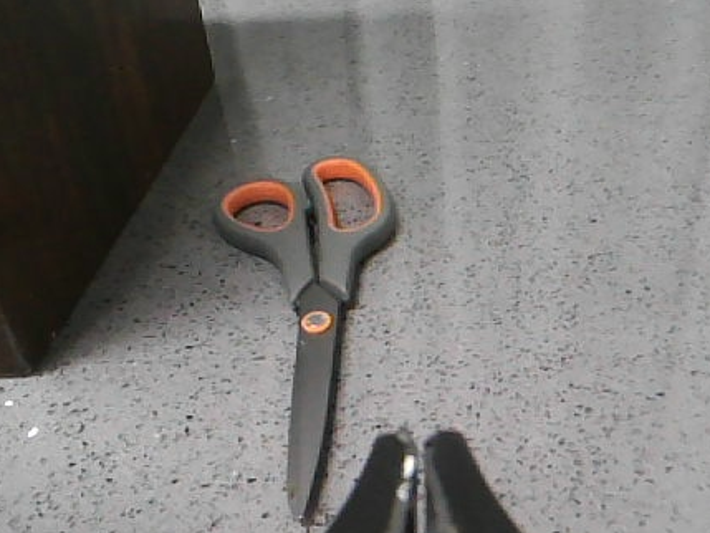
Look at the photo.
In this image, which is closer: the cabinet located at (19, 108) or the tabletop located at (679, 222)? The cabinet.
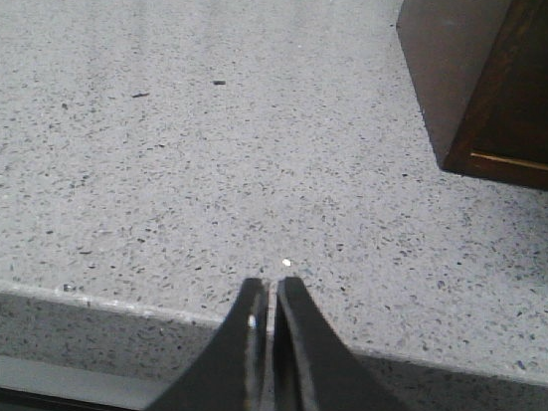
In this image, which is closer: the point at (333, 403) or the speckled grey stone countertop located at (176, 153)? The point at (333, 403).
